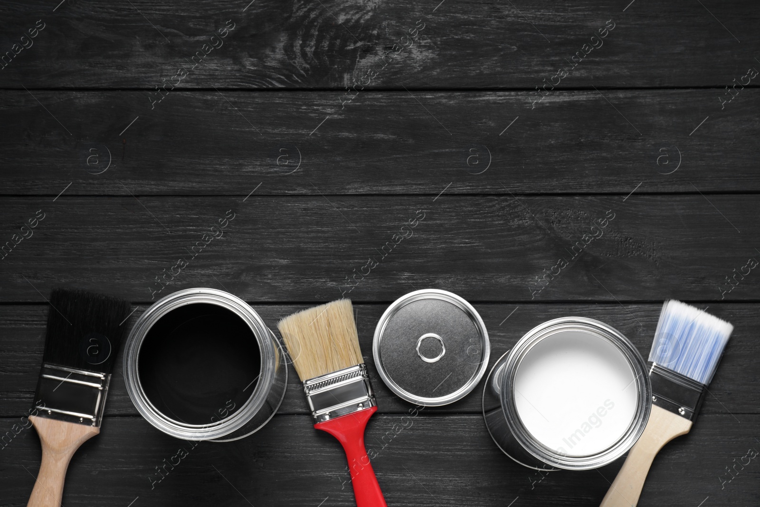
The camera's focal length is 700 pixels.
From the lens, the open can of black paint at pixel (204, 367) is about five hundred ten millimetres away.
The 3D distance between the surface at (699, 15) and the metal can lid at pixel (430, 347) comes to three hundred fifty-six millimetres.
From where the picture was taken, the surface at (747, 244) is about five hundred seventy-four millimetres away.
Looking through the camera, the metal can lid at pixel (430, 347) is about five hundred sixty-four millimetres away.
